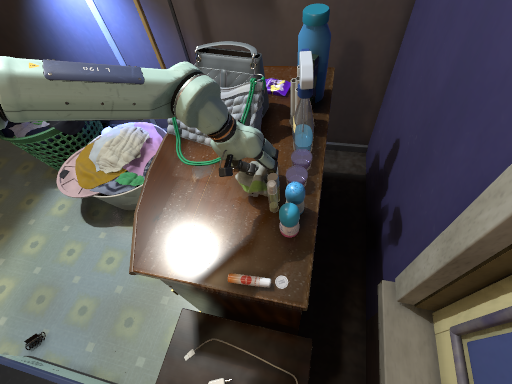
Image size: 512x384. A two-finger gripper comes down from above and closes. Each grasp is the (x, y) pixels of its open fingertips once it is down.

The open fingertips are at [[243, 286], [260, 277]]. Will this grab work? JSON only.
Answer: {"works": false, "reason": "too_narrow"}

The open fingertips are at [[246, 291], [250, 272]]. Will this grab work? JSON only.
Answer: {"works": true}

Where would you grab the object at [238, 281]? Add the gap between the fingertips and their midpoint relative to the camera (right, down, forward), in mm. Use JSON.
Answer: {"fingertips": [[247, 291], [251, 272]], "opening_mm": 39, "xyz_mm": [-13, 181, 542]}

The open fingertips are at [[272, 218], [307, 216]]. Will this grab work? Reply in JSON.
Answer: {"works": true}

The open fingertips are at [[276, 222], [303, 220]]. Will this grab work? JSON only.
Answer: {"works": true}

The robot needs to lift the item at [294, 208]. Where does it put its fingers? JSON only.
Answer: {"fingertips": [[274, 217], [304, 217]]}

